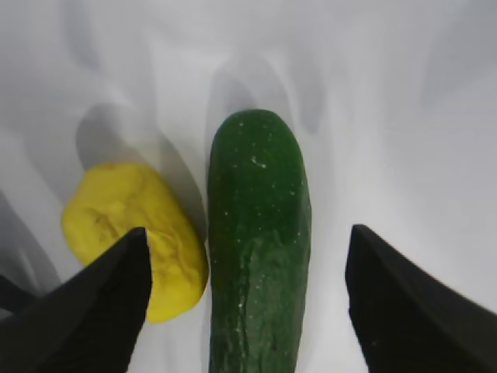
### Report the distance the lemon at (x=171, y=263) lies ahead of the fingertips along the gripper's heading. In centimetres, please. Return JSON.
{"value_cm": 1.9}

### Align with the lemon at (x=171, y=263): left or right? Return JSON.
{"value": "left"}

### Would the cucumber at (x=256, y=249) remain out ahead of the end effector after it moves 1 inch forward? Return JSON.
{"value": false}

